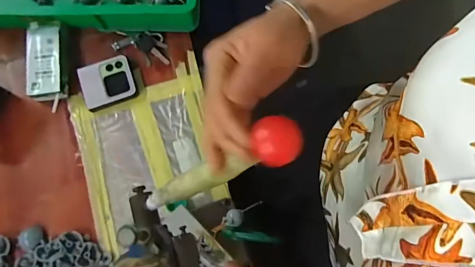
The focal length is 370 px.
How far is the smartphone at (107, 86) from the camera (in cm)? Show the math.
Edge pixels: (81, 91), (133, 74)
Real size across the line of sight ≈ 9.3 cm
Size in the image = √((133 − 81)² + (91 − 74)²) = 55 px
Depth = focal length × real size / size in the image = 370 × 9.3 / 55 = 62.6 cm
